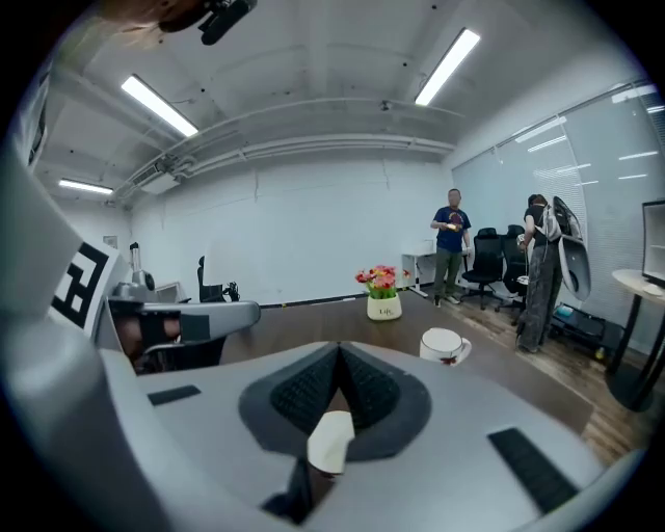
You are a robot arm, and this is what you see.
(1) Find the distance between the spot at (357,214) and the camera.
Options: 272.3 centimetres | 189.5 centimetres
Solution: 272.3 centimetres
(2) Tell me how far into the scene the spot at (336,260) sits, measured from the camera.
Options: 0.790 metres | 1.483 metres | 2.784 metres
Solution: 2.784 metres
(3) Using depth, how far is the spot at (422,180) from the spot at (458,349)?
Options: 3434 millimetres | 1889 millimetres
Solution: 3434 millimetres
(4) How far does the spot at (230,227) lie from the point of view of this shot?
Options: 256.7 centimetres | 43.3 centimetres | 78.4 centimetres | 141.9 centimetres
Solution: 256.7 centimetres
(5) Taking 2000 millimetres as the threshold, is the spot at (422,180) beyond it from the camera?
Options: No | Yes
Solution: Yes
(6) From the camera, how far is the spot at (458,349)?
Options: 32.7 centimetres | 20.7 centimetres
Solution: 20.7 centimetres
